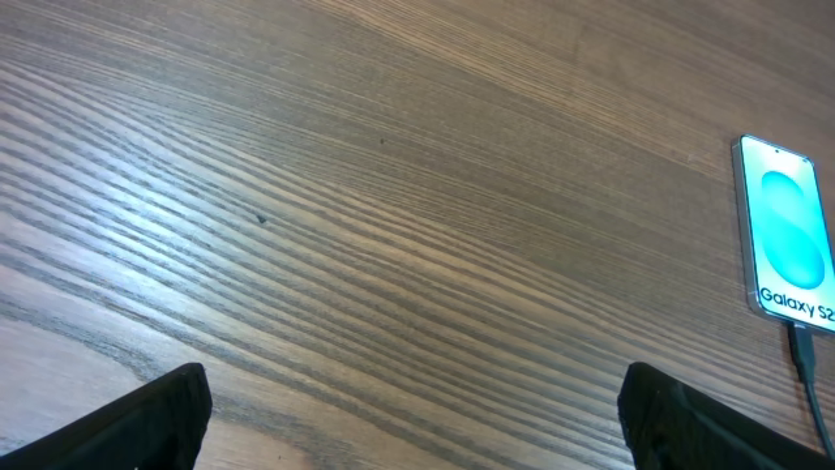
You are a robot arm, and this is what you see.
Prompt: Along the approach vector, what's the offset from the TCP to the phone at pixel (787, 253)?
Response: 18.7 centimeters

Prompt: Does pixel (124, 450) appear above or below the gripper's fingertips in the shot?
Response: Below

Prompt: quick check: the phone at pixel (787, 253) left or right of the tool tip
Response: Right

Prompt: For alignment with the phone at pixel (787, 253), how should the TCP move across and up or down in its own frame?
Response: Right: 25.8 centimeters and down: 6.8 centimeters

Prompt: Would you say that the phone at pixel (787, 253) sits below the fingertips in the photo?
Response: No

